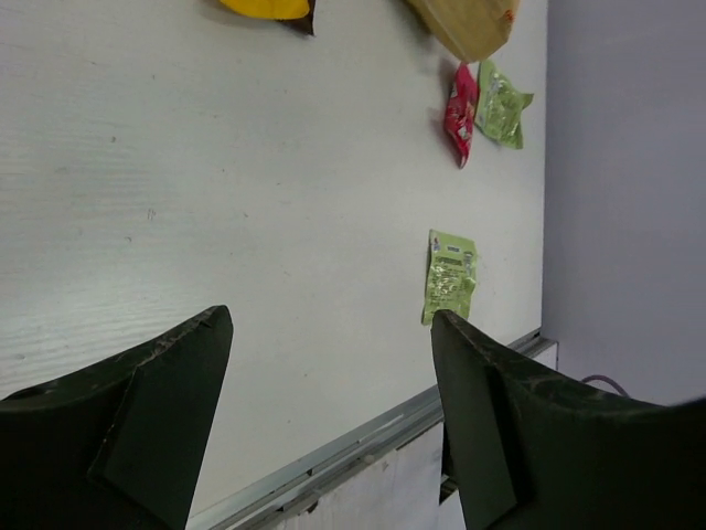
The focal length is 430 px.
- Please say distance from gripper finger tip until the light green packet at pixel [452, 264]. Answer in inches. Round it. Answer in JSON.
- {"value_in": 14}
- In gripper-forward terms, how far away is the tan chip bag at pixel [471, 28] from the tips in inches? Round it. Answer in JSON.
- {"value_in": 13}
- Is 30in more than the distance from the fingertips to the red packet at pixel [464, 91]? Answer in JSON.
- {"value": true}
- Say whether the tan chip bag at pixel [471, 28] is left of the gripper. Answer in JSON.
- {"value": false}
